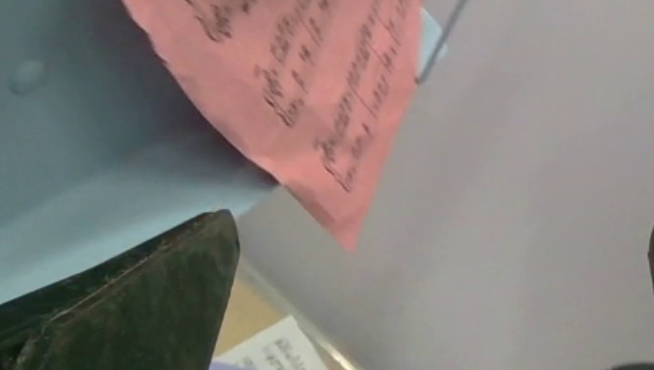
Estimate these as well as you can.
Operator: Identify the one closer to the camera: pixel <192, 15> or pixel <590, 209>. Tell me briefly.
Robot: Pixel <192, 15> is nearer the lens.
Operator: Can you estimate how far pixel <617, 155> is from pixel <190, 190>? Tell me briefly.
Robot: Close to 45.6 cm.
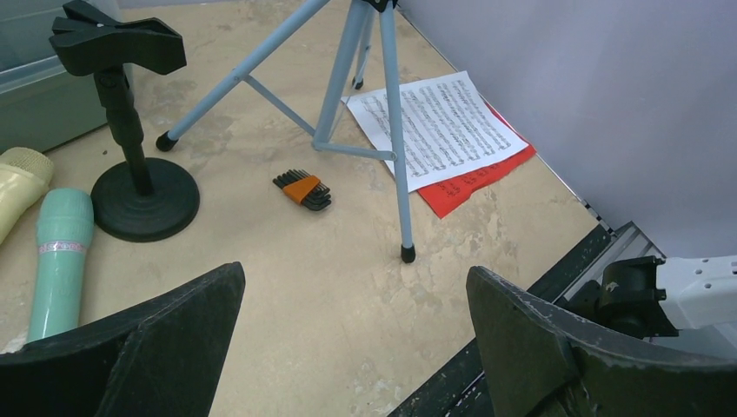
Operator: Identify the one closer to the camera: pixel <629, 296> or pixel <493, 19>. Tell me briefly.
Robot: Pixel <629, 296> is nearer the lens.
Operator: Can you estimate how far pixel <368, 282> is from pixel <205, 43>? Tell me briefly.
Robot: Close to 46.6 cm.
